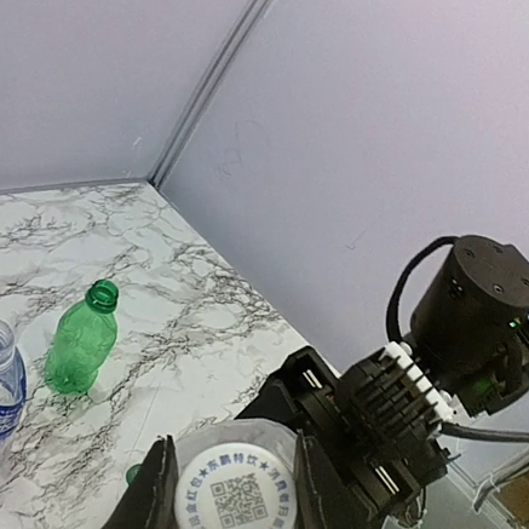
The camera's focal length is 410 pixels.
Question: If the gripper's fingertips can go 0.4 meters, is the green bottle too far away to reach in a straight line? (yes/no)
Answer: No.

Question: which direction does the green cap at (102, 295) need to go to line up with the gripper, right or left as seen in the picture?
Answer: Right.

